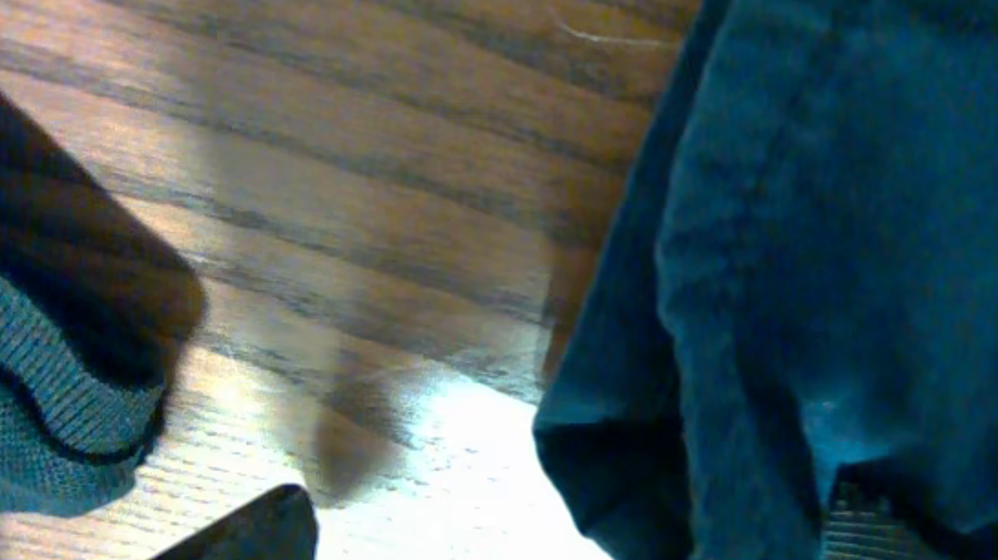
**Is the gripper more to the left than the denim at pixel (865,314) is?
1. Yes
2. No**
1.

